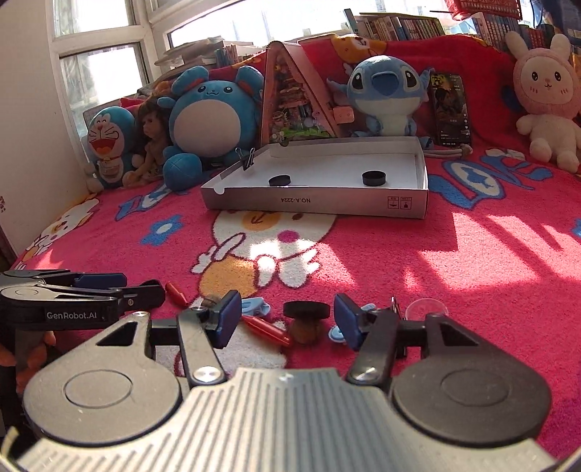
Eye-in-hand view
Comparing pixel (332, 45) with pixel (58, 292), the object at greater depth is pixel (332, 45).
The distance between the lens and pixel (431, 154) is 413 mm.
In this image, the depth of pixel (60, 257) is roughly 379 mm.
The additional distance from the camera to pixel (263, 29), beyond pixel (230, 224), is 354 mm.
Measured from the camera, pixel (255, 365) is 167 mm away.
